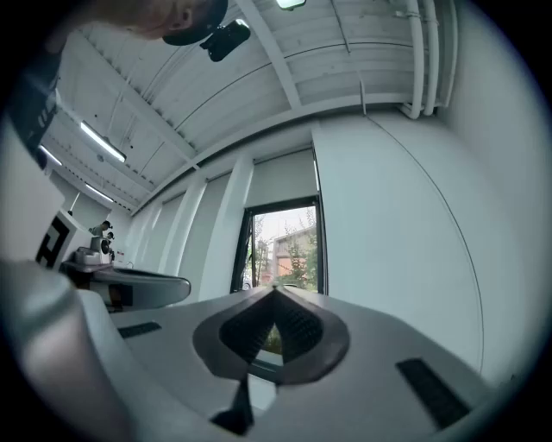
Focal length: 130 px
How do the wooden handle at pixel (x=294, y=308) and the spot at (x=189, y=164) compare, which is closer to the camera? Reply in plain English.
This image doesn't seem to have a wooden handle in it.

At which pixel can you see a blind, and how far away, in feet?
(x=281, y=177), 4.2 feet

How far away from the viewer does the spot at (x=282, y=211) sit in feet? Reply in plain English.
The range from the camera to the spot at (x=282, y=211) is 4.1 feet.

